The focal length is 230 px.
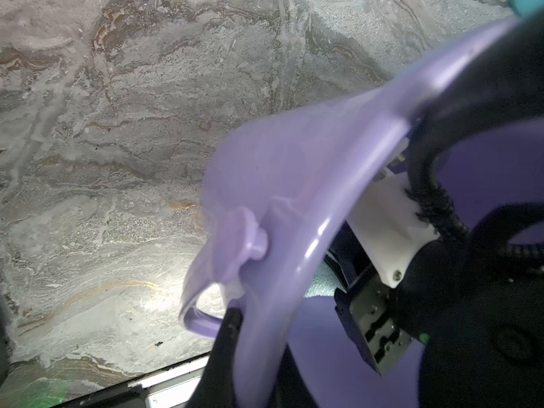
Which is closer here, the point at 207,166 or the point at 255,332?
the point at 255,332

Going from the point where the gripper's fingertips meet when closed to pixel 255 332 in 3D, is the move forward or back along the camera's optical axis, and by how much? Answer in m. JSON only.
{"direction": "back", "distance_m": 0.035}

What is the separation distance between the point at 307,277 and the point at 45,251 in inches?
10.88

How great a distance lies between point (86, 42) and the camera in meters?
0.209

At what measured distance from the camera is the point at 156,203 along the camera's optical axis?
0.774 ft

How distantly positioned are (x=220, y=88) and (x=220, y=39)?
52 mm

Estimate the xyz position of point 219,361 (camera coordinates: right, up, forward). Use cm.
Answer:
(-1.4, -4.0, 6.2)

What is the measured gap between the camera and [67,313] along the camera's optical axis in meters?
0.216

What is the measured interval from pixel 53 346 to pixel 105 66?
26.8 centimetres

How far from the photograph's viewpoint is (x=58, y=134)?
0.680 ft

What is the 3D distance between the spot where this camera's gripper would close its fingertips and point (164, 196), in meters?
0.187

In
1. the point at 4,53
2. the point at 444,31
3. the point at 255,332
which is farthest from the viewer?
the point at 444,31

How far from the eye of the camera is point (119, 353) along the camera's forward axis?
23.1cm

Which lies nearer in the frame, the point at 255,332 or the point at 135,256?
the point at 255,332

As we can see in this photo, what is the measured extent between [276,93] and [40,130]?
0.809 feet

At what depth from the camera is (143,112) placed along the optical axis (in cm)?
22.9

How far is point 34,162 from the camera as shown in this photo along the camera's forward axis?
203mm

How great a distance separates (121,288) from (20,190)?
0.425ft

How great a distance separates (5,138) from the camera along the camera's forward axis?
194mm

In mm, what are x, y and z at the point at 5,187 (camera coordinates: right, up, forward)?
(-253, 15, 197)

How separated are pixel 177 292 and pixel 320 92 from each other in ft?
0.915

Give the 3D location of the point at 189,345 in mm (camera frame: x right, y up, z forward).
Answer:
(-92, -146, 250)

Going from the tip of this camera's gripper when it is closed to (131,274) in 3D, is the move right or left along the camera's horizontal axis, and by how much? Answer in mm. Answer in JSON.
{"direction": "left", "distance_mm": 141}

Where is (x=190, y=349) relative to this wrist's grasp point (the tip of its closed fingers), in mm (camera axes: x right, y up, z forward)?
(-83, -102, 154)

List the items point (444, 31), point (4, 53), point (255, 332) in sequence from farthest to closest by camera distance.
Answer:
point (444, 31), point (4, 53), point (255, 332)

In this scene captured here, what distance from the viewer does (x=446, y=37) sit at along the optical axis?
345 millimetres
